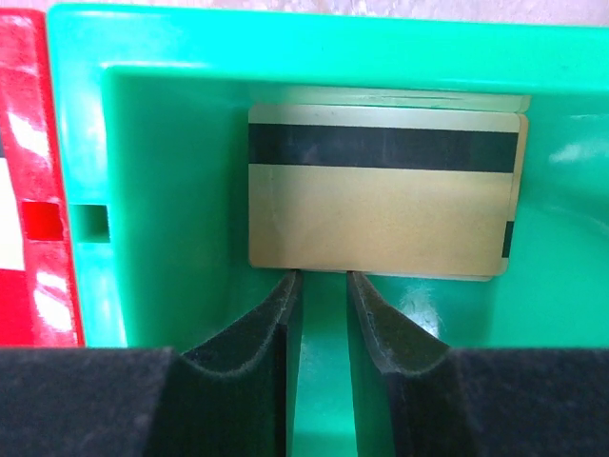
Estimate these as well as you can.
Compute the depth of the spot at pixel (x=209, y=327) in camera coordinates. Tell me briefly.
The spot at pixel (x=209, y=327) lies at roughly 12.5 centimetres from the camera.
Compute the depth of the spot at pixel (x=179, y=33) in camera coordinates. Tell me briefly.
The spot at pixel (x=179, y=33) lies at roughly 7.3 centimetres from the camera.
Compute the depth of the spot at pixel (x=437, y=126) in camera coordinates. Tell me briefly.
The spot at pixel (x=437, y=126) lies at roughly 12.7 centimetres from the camera.
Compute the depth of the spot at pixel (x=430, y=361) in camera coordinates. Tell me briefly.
The spot at pixel (x=430, y=361) lies at roughly 6.9 centimetres from the camera.
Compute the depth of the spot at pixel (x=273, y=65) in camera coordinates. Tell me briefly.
The spot at pixel (x=273, y=65) lies at roughly 7.4 centimetres from the camera.
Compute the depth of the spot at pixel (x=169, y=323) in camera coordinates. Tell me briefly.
The spot at pixel (x=169, y=323) lies at roughly 10.2 centimetres from the camera.
